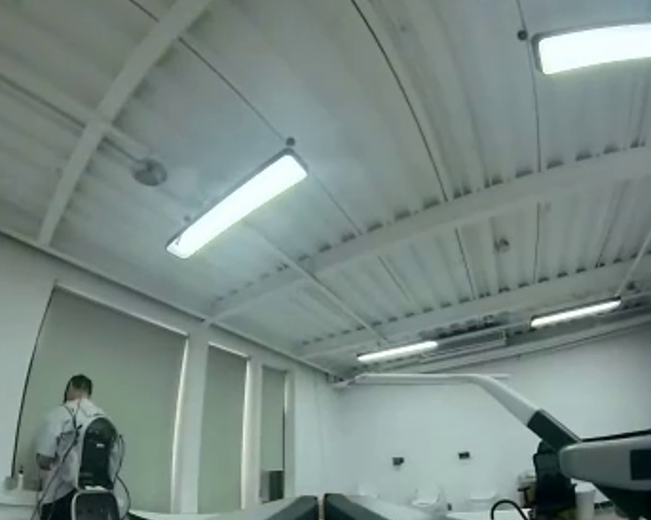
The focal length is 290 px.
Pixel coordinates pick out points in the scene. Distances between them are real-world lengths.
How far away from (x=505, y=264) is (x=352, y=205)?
5.961 feet

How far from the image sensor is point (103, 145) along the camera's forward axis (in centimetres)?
158.9

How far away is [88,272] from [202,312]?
1.28 meters

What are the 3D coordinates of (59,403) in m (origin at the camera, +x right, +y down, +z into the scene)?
(-2.265, 1.041, 1.644)

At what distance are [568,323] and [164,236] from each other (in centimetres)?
528.2

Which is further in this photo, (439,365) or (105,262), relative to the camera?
(439,365)

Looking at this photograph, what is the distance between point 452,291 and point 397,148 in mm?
2001

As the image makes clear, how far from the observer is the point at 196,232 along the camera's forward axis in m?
1.87

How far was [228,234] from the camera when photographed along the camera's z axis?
7.848 feet

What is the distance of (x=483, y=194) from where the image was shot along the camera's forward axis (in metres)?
2.05

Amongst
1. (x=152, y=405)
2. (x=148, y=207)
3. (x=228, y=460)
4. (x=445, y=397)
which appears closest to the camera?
(x=148, y=207)

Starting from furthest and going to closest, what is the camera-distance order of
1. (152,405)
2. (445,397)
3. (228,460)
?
(445,397) → (228,460) → (152,405)

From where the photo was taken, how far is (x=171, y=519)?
61.82 inches

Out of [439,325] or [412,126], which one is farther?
[439,325]

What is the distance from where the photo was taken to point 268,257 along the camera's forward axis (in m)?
2.66

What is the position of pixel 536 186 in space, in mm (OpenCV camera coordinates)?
(1472, -596, 1856)

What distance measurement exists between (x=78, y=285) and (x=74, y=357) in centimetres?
69.3

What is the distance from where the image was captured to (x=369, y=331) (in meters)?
3.82

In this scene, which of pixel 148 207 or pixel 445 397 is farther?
pixel 445 397

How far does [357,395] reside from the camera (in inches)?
187.73

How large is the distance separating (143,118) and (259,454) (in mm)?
3634

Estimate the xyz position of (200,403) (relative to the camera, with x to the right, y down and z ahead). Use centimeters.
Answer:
(-139.7, 151.5, 268.7)

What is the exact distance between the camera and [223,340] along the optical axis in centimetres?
344.6
